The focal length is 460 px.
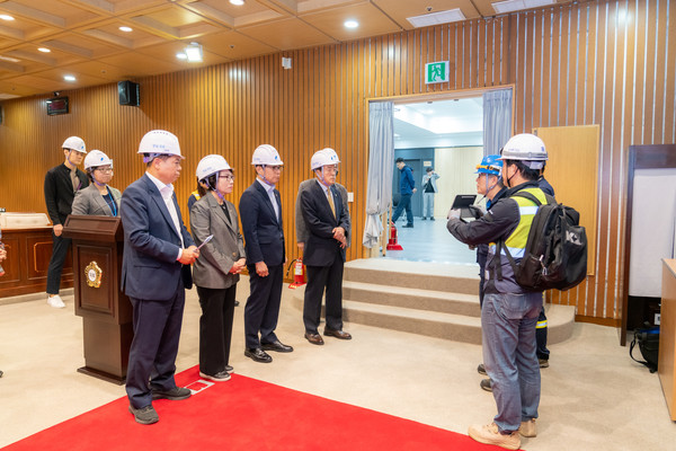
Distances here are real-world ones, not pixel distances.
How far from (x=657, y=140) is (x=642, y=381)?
2798mm

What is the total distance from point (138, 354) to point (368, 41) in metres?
5.47

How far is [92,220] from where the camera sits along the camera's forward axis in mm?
3441

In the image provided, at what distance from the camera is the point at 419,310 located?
5.10 meters

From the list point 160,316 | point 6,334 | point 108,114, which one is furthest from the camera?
point 108,114

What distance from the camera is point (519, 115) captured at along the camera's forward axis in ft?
18.5

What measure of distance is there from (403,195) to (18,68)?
8143mm

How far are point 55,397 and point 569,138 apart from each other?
18.4 feet

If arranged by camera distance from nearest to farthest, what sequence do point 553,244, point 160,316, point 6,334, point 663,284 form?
point 553,244
point 160,316
point 663,284
point 6,334

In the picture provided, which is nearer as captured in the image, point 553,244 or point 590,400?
point 553,244

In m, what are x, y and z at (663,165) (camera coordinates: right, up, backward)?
(3.04, 0.56, -4.28)

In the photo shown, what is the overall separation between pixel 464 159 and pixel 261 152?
13.8m

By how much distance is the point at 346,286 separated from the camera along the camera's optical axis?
222 inches

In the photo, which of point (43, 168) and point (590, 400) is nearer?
point (590, 400)

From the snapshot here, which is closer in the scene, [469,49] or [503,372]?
[503,372]

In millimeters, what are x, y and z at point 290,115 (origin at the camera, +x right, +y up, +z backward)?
(-780, 1790, -7445)

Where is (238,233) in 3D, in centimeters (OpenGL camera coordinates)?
(-78, -7, -356)

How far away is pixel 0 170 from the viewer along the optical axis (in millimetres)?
11602

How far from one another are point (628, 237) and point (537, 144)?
8.11 ft

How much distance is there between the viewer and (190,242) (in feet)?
10.5

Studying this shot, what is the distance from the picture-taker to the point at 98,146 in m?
9.76

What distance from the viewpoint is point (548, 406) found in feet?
10.4

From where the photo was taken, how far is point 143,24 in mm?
6199
